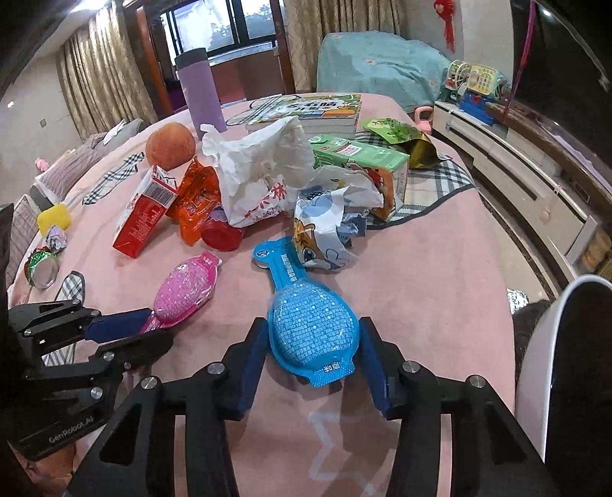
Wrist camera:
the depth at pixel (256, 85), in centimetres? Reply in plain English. Measured from the camera, pixel (256, 85) is 275.0 cm away.
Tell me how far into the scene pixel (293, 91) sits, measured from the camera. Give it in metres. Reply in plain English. The camera sees pixel (293, 91) at a depth of 1.888 m.
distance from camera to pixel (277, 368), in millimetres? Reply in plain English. From where the picture was taken, pixel (277, 368) is about 113 mm away.
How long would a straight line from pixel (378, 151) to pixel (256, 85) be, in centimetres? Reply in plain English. Straight-line distance, pixel (378, 151) to pixel (256, 85): 376.5 cm.
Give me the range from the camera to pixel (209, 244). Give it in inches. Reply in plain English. The camera sees pixel (209, 244) at a depth of 6.8 in.
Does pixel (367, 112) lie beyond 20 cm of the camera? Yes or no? Yes
